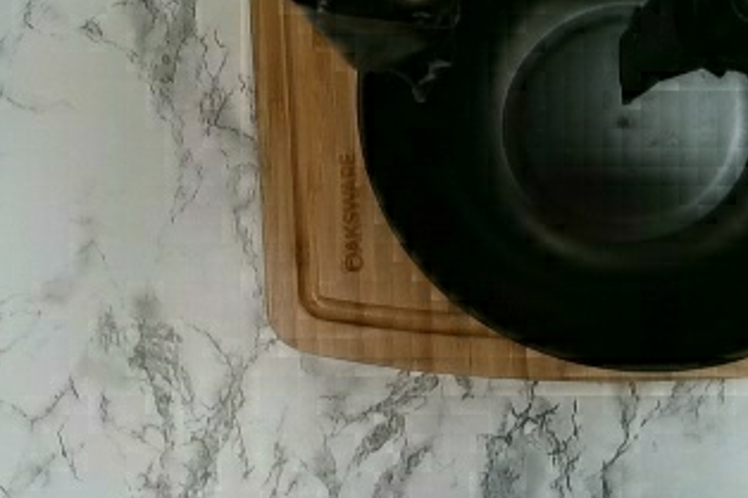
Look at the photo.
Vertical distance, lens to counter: 30.9 cm
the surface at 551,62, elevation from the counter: 1.9 cm
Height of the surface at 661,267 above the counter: 2.6 cm
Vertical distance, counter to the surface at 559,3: 2.3 cm
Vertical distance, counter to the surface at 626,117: 1.8 cm
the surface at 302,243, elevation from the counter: 2.0 cm
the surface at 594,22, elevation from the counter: 1.9 cm
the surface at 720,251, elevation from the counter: 2.8 cm
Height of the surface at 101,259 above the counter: 0.0 cm
